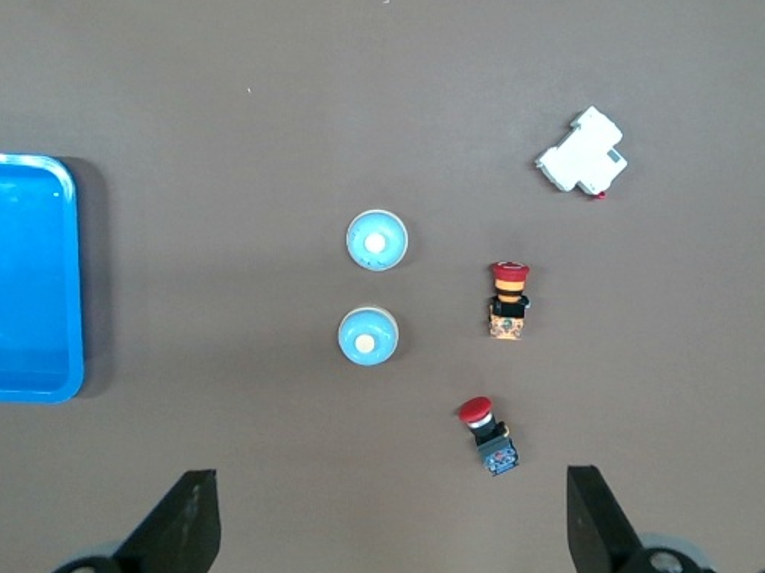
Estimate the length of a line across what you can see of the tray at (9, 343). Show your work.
Real span ≈ 25.9 cm
Opposite edges: (10, 155), (10, 400)
Span in pixels = 400 − 155 = 245 px
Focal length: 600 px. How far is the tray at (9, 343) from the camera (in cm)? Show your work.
Distance = focal length × real span / span in pixels = 600 × 25.9 / 245 = 63.4 cm
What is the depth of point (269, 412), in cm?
65.7
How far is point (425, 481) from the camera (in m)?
0.663
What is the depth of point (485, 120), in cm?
61.0
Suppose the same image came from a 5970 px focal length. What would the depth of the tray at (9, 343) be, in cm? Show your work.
Distance = focal length × real span / span in pixels = 5970 × 25.9 / 245 = 631.1 cm
